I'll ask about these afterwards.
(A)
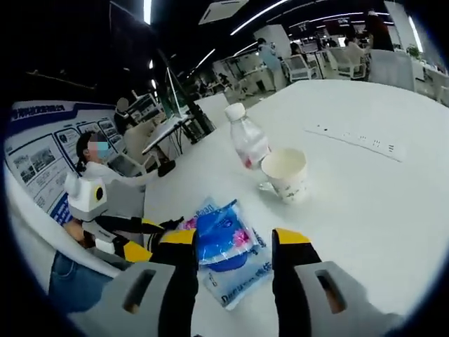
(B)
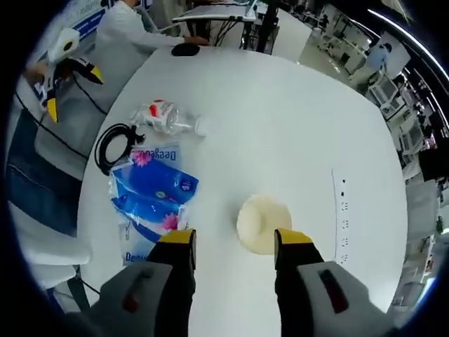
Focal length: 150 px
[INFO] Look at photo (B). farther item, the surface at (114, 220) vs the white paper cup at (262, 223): the surface at (114, 220)
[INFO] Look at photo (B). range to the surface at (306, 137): 30.7 cm
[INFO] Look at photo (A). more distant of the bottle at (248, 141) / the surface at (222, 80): the surface at (222, 80)
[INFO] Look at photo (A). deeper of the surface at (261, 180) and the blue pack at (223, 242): the surface at (261, 180)
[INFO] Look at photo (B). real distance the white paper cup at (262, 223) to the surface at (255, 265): 10.7 cm
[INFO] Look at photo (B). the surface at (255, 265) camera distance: 19.9 cm
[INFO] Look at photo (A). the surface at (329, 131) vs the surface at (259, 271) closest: the surface at (259, 271)
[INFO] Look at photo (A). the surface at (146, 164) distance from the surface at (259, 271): 190.2 cm
